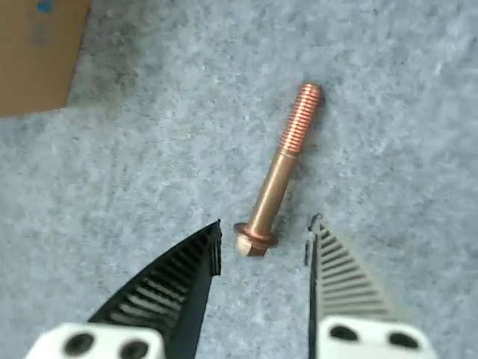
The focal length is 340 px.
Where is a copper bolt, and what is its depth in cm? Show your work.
Location: (278, 171)
Edges: (248, 255), (298, 95)
Size in the image = √((298 - 248)² + (255 - 95)²) = 168 px
Real size ≈ 7.3 cm
Distance = focal length × real size / size in the image = 340 × 7.3 / 168 = 14.8 cm
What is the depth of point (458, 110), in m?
0.126
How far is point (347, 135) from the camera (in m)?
0.138
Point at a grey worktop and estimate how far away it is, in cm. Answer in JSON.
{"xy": [418, 111], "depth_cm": 12.9}
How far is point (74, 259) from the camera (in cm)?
19.6
